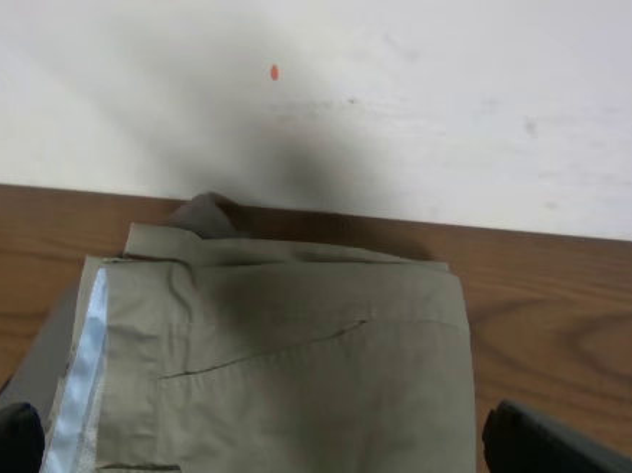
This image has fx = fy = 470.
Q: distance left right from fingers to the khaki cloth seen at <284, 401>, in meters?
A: 0.013 right
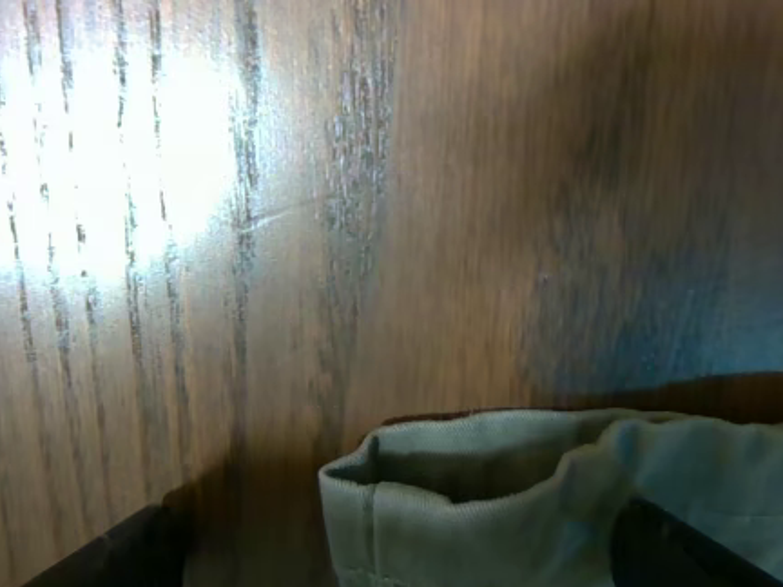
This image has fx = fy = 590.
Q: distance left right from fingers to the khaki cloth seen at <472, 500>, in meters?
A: 0.012 right
